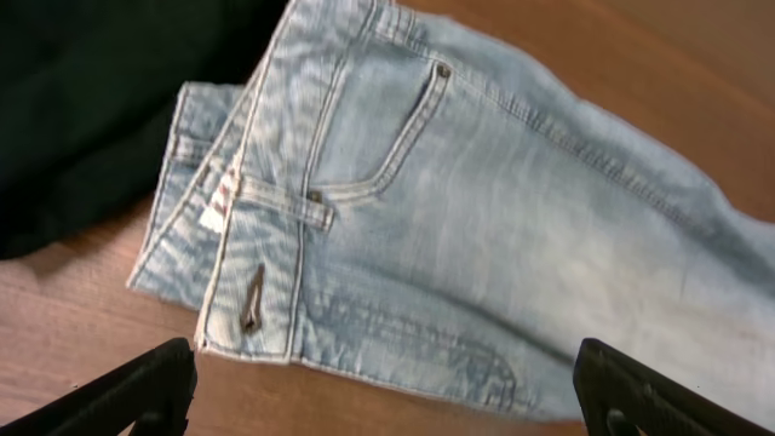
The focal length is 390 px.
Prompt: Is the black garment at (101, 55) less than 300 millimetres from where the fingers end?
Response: yes

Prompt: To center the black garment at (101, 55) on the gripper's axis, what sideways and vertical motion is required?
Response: left by 145 millimetres, then up by 60 millimetres

